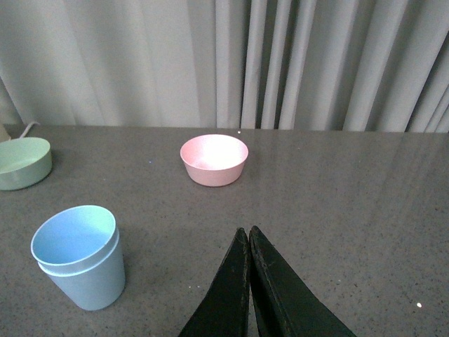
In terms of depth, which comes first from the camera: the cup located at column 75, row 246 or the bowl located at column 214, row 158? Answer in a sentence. In the depth comparison of the cup located at column 75, row 246 and the bowl located at column 214, row 158, the closer one is the cup.
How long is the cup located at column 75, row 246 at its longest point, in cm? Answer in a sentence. The maximum extent of the cup located at column 75, row 246 is roughly 11.2 centimetres.
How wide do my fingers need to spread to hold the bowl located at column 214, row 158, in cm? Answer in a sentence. To grasp the bowl located at column 214, row 158, the gripper must open about 11.1 centimetres.
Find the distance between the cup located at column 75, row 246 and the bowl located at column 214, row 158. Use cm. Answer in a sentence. The cup located at column 75, row 246 and the bowl located at column 214, row 158 are 30.2 centimetres apart.
